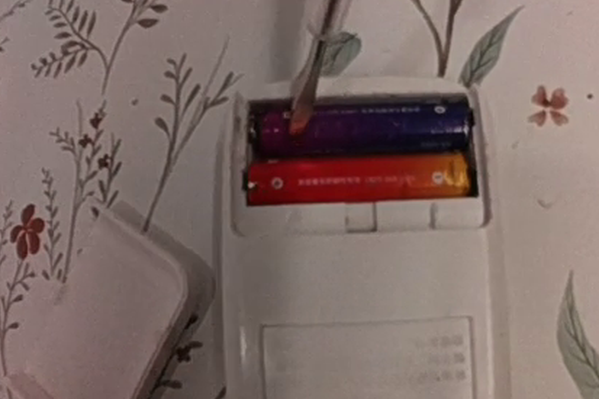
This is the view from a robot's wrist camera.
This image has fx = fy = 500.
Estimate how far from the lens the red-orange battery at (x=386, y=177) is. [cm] 9.3
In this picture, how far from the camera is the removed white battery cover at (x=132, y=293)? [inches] 4.2
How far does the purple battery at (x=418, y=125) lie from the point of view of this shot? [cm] 9.6
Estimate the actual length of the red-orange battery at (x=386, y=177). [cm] 4.3
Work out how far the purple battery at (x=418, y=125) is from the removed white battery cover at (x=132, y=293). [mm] 76
